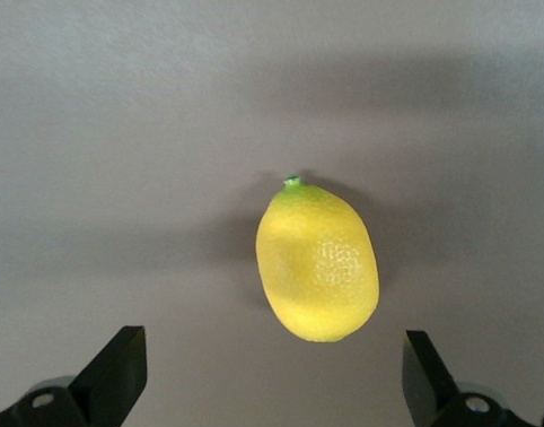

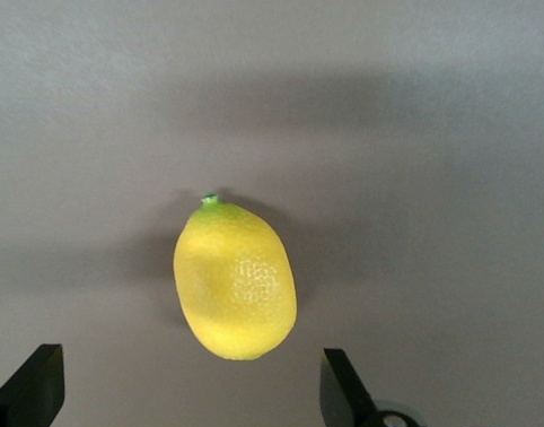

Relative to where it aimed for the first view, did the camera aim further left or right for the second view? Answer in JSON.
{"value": "right"}
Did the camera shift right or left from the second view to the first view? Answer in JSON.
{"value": "left"}
